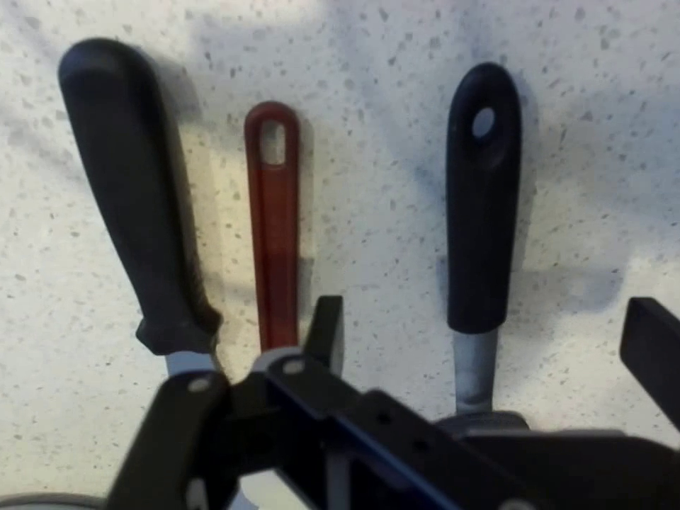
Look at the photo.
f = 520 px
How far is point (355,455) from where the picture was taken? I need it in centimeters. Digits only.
9.0

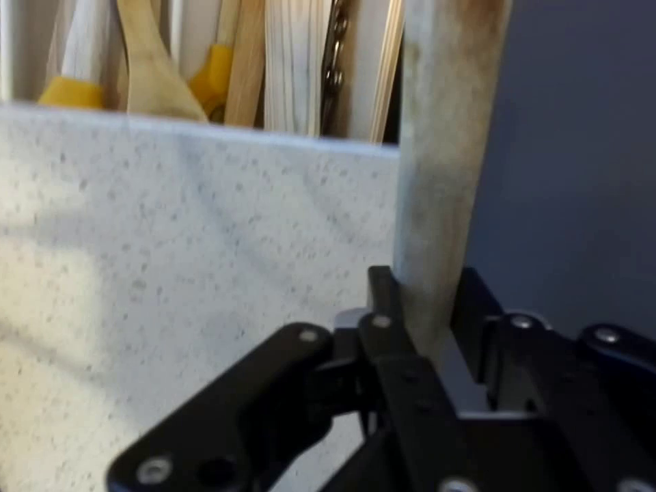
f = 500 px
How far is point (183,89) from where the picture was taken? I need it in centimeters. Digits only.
31.5

